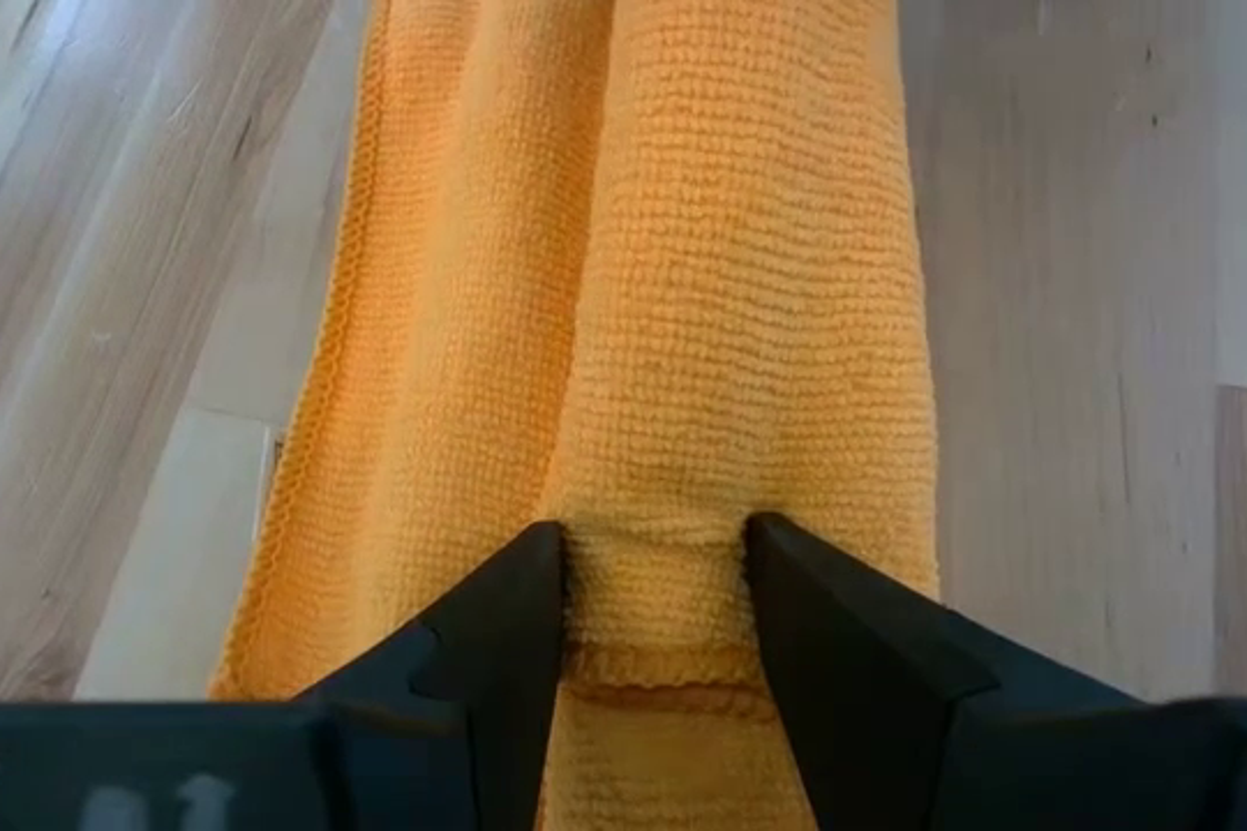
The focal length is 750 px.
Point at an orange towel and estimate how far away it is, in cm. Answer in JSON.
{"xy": [624, 358], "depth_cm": 10.2}
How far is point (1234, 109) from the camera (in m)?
0.119
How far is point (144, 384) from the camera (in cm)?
14.6
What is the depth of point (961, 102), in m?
0.132
